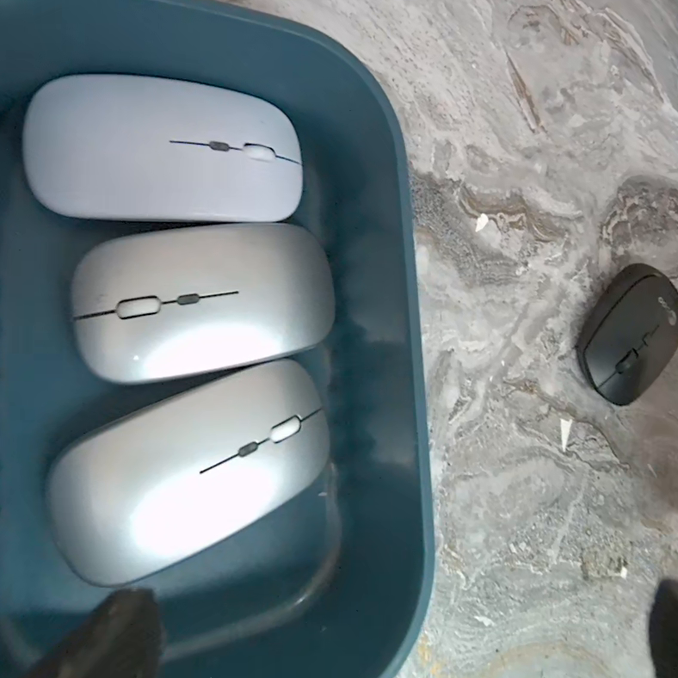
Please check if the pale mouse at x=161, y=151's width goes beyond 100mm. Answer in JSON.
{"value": false}

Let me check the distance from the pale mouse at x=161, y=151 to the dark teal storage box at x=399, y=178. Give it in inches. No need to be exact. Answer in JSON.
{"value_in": 4}

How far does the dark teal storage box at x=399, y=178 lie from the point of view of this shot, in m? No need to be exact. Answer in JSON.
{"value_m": 0.25}

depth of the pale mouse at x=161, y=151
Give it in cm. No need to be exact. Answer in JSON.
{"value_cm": 24}

